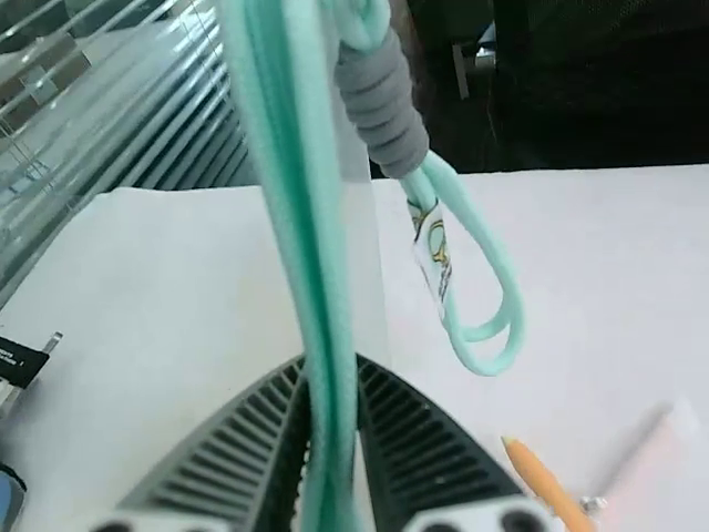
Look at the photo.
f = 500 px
How long would a straight line from the spot at 386,452 to the pink pen at 654,442 be?
a) 6 cm
b) 10 cm
c) 32 cm
d) 18 cm

d)

Find the distance between the spot at 63,501 and the camera.
a) 27 cm
b) 13 cm

a)

how far the spot at 396,269 from the spot at 150,380
a) 8 cm
b) 17 cm

b)

